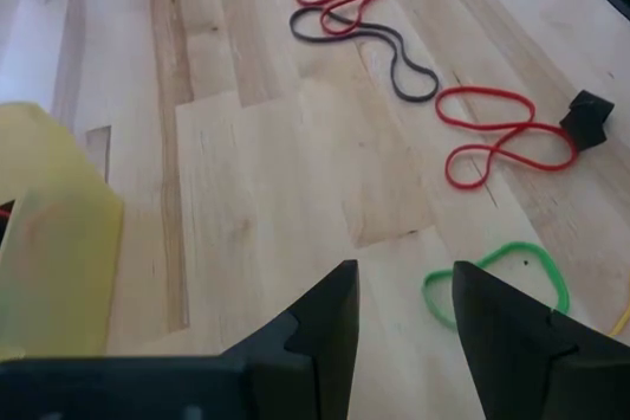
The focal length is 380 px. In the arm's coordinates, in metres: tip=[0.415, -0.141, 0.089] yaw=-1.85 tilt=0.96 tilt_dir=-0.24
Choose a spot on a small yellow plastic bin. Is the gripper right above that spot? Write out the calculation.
Small yellow plastic bin: at (52, 278)
Going straight down, the gripper lands at: (405, 348)
Gap right in the picture ≈ -0.144 m
Gap up in the picture ≈ 0.018 m
Picture right, in the arm's axes = (cos(yaw), sin(yaw)) = (cos(-1.85), sin(-1.85)) = (-0.276, -0.961)
Picture up, in the arm's axes = (-sin(yaw), cos(yaw)) = (0.961, -0.276)
Move = gap right * picture right + gap up * picture up = -0.144 * (-0.276, -0.961) + 0.018 * (0.961, -0.276) = (0.057, 0.133) m
Target = tip + move = (0.415, -0.141) + (0.057, 0.133) = (0.472, -0.008) m
Distance to move = sqrt(0.057^2 + 0.133^2) = 0.145 m
Lined up (within 0.02 m)? 0.145 >= 0.02, so no
